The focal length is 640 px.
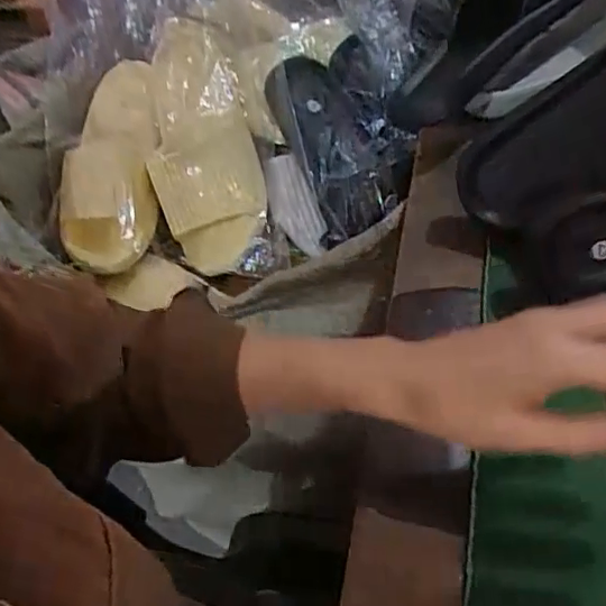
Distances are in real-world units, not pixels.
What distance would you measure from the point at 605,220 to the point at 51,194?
550mm

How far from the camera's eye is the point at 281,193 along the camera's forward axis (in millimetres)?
657

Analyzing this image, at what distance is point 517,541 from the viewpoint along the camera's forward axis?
1.256 feet

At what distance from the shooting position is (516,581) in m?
0.371

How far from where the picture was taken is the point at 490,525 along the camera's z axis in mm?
391

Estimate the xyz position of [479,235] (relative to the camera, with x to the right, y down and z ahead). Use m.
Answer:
(0.141, -0.054, 0.512)

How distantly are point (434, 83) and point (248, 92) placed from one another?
0.198 m

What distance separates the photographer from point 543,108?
0.483 meters

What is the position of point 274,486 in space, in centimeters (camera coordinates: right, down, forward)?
(-3.3, 21.0, 73.6)

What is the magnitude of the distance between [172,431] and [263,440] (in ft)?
0.891

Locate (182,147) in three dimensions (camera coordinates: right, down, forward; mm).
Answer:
(-129, -166, 686)

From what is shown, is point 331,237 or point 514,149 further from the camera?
point 331,237

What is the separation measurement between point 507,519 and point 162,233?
0.445 metres

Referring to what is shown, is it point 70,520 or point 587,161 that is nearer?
point 70,520

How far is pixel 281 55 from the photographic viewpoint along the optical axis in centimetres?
70.0

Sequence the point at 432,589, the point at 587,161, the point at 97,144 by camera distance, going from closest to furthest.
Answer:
the point at 432,589
the point at 587,161
the point at 97,144

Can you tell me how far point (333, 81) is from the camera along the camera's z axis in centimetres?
67.0

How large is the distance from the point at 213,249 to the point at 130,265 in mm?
86

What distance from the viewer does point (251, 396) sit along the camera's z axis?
0.365 meters

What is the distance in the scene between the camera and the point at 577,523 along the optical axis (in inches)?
14.90

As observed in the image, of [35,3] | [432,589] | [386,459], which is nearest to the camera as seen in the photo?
[432,589]

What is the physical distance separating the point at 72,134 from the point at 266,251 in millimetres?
250

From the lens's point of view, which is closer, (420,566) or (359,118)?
(420,566)
